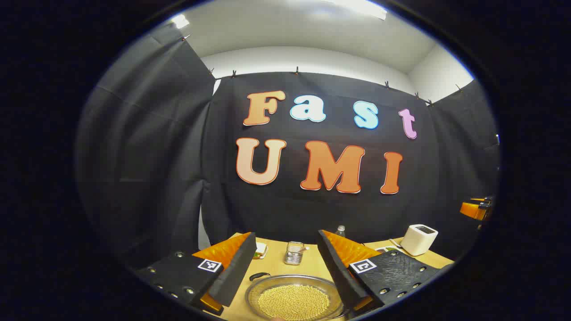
Q1. Depth reading at the bottle at [340, 230]?
[1] 244mm [2] 1177mm [3] 536mm
A1. [3]

Q2. Check which of the small metal basket at [294, 253] and the point at [309, 62] is farther from the camera.
[1] the point at [309, 62] [2] the small metal basket at [294, 253]
A2. [1]

Q3. Can you tell me whether the point at [334, 211] or the plate at [261, 249] is closer to the camera?
[1] the point at [334, 211] [2] the plate at [261, 249]
A3. [2]

Q4. What distance is the point at [299, 213] from the camera at?
[1] 173mm [2] 819mm [3] 377mm
A4. [2]

Q5. How far away does the point at [171, 181] sit from the point where this was shot?
[1] 626mm [2] 1079mm
A5. [1]

